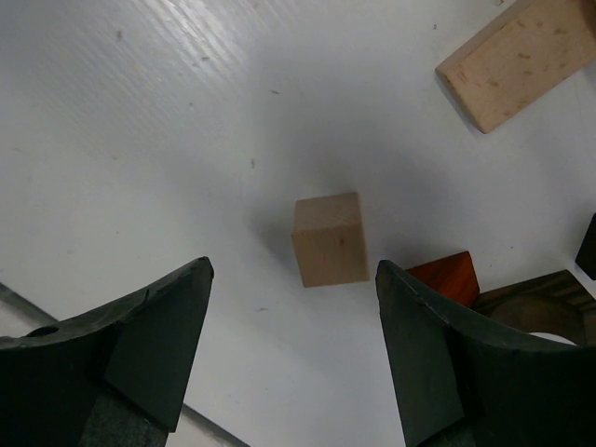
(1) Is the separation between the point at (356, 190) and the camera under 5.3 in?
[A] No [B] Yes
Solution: A
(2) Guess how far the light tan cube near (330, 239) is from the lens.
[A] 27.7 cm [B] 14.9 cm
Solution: B
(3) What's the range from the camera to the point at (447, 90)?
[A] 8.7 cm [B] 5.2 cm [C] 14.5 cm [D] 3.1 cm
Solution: C
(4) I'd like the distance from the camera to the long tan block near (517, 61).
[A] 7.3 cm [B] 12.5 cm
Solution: B
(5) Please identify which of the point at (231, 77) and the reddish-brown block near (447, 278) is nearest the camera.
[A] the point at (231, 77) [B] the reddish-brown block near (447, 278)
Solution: A
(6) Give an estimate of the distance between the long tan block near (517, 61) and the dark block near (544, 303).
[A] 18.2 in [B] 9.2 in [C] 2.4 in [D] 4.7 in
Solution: D
